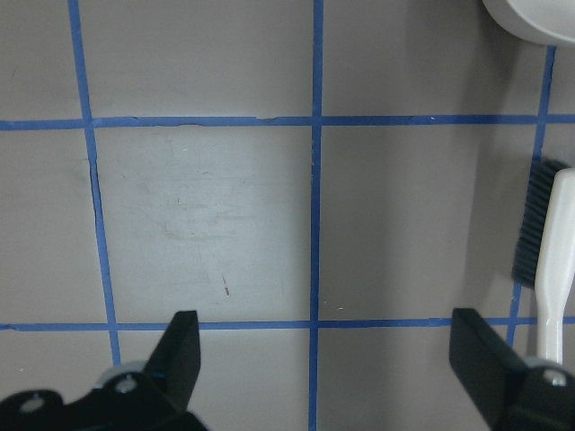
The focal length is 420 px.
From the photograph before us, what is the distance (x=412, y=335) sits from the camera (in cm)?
50.6

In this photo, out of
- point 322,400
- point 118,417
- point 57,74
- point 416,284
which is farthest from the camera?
point 322,400

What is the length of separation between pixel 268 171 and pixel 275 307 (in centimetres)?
16.0

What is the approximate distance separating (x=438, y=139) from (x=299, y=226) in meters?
0.176

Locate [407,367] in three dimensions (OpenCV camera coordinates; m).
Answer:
(0.139, 0.189, 0.517)

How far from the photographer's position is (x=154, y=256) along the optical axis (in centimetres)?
47.4

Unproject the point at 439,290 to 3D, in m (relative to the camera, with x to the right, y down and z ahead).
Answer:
(0.170, 0.089, 0.493)

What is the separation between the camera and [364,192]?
46.1 centimetres

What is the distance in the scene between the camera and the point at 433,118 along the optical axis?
0.442 m

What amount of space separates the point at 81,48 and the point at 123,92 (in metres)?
0.057

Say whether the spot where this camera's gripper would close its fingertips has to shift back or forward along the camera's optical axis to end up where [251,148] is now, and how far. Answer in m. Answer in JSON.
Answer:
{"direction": "forward", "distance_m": 0.287}

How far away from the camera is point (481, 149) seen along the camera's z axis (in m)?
0.452

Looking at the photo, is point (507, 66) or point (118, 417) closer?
point (118, 417)

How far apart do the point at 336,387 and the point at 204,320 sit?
184 mm

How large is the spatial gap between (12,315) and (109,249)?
0.482ft

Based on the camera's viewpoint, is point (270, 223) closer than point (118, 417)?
No

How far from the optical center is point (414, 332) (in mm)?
506

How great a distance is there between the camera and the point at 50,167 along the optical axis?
17.58 inches

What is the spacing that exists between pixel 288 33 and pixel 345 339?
0.349 meters

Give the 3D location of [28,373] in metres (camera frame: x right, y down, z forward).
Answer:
(-0.324, 0.195, 0.509)

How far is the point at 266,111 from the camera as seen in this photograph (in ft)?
1.433

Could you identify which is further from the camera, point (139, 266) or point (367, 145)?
point (139, 266)

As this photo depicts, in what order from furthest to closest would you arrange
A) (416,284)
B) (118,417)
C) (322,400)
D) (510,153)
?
(322,400), (416,284), (510,153), (118,417)

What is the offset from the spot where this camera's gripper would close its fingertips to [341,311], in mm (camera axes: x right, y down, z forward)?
(44, 76, 337)

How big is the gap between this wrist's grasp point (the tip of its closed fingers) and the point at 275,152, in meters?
0.309

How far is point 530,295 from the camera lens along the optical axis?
1.631 ft

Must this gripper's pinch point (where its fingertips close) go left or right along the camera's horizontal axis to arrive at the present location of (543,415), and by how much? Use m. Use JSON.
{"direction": "right", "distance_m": 0.038}
